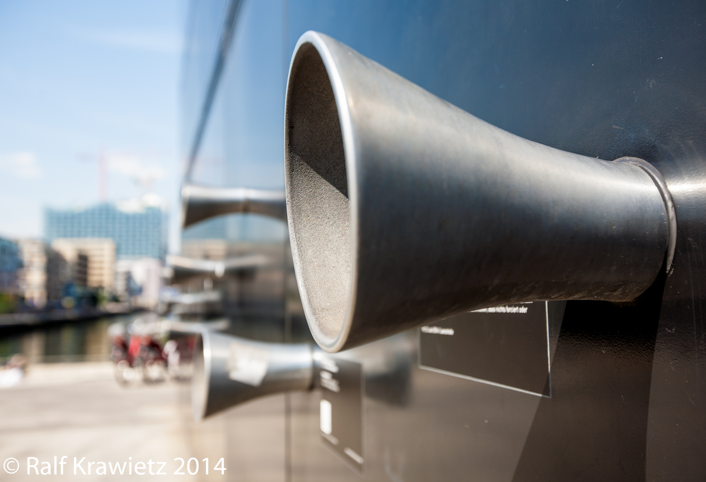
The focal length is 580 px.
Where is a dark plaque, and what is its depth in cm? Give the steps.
Location: (495, 345)
Endpoints: (419, 349), (553, 343)
Size in pixels = sqrt((553 - 419)^2 + (349 - 343)^2) = 134 px
Physical size: about 16.2 cm
Depth = focal length * physical size / size in pixels = 580 * 16.2 / 134 = 70.1 cm
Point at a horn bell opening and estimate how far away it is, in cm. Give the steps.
Location: (318, 196)
Endpoints: (304, 35), (330, 348)
Size in pixels = sqrt((330 - 304)^2 + (348 - 35)^2) = 314 px
Physical size: about 27.8 cm
Depth = focal length * physical size / size in pixels = 580 * 27.8 / 314 = 51.4 cm
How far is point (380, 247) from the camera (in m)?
0.353
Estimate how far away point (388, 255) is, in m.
0.356
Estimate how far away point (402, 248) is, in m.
0.360
